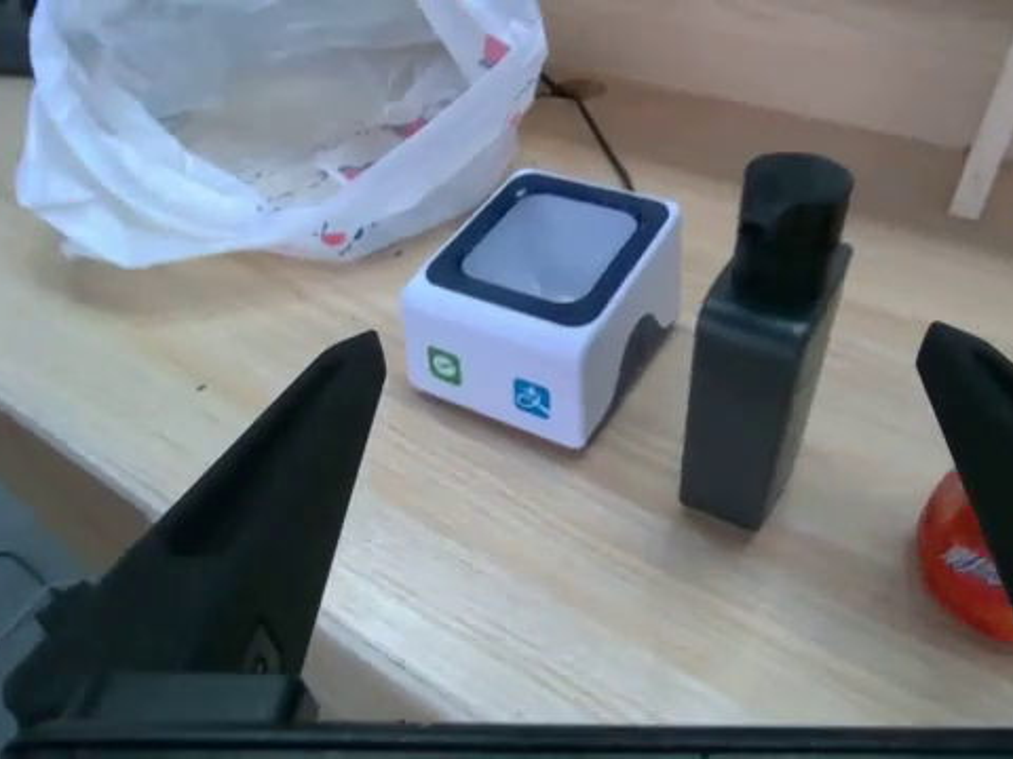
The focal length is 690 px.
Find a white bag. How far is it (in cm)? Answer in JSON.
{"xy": [285, 127], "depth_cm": 58.3}
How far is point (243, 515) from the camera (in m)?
0.087
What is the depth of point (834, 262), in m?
0.228
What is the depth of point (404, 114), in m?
0.600
